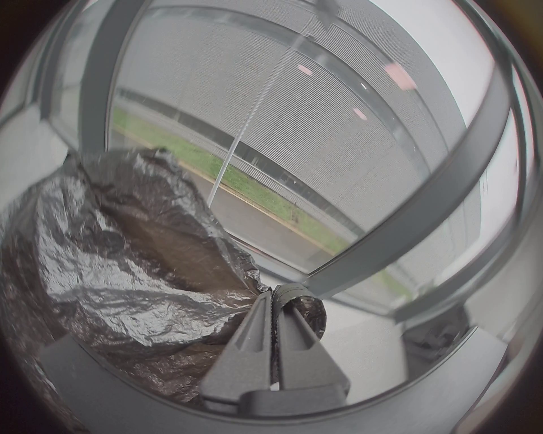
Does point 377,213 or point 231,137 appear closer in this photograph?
point 231,137

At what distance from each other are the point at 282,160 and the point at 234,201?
268 millimetres

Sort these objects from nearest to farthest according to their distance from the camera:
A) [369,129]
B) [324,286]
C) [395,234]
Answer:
[369,129] < [395,234] < [324,286]

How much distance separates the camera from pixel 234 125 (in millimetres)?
429

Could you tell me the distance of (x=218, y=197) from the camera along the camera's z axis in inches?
24.06

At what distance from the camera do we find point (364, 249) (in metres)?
0.612

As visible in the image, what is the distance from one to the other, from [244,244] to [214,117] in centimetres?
59.3

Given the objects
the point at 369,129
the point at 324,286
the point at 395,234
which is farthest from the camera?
the point at 324,286

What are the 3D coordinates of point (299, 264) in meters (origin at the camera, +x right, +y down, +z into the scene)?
(0.165, 0.267, 0.816)

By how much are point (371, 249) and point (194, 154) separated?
2.777 ft

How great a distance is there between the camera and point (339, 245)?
0.700 meters

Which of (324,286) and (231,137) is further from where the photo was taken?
(324,286)

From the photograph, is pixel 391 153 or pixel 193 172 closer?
pixel 391 153

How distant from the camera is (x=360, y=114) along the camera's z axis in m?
0.366

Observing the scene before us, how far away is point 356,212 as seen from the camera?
22.76 inches

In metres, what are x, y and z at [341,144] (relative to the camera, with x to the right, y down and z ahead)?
(0.233, -0.246, 0.431)

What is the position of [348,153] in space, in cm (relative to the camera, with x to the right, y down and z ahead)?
(26.5, -22.3, 44.4)

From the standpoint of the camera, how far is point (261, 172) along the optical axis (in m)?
0.526

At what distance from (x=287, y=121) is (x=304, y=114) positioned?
0.188 ft

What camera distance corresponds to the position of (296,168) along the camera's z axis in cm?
50.2

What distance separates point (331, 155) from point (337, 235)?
1.250 feet

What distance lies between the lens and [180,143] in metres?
0.474

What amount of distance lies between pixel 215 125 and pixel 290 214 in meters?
0.452
